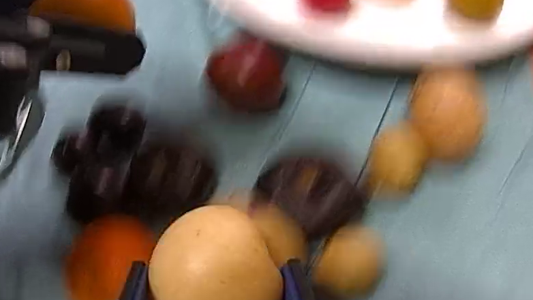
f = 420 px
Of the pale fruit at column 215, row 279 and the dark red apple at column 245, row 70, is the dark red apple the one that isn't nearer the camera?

yes

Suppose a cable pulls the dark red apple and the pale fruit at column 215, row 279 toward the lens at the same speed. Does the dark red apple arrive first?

no

